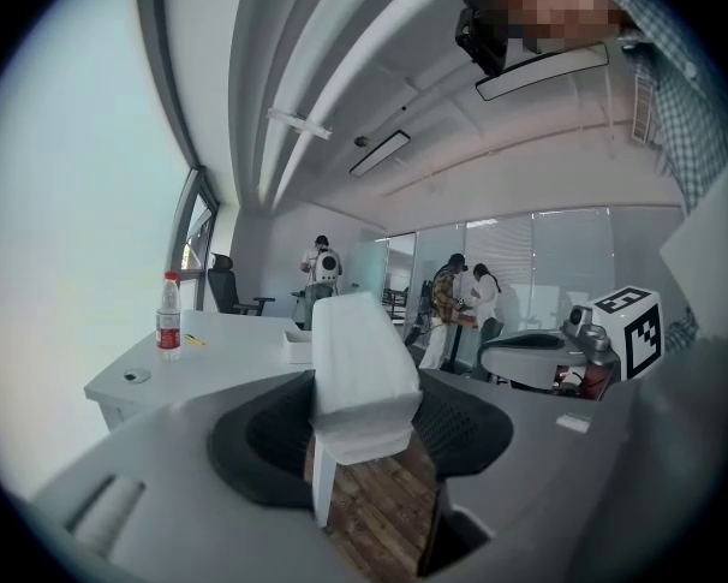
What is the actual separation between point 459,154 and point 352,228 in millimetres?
2531

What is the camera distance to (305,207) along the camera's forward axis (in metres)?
3.233

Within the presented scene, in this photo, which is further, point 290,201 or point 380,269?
point 380,269

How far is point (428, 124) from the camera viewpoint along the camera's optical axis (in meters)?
1.921

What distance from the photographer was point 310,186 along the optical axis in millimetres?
3204

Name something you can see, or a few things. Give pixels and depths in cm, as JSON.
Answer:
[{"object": "container", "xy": [294, 346], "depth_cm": 49.9}, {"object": "packet", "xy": [360, 373], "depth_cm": 9.6}]

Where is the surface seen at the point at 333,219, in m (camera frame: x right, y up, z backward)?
(-0.638, 1.500, -3.575)

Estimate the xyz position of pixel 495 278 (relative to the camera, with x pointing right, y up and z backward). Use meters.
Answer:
(1.768, 0.167, -2.126)

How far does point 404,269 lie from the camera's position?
155.55 inches

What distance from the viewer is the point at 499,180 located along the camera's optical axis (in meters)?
2.145

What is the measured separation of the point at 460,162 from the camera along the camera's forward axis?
2.590 metres

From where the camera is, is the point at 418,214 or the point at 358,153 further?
the point at 418,214

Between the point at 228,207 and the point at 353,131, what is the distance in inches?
77.30

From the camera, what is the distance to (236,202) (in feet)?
5.552

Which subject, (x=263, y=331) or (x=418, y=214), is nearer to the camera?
(x=263, y=331)

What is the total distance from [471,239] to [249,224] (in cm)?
378.6

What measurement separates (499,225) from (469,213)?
55.1cm

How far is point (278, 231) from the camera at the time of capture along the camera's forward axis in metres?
3.035
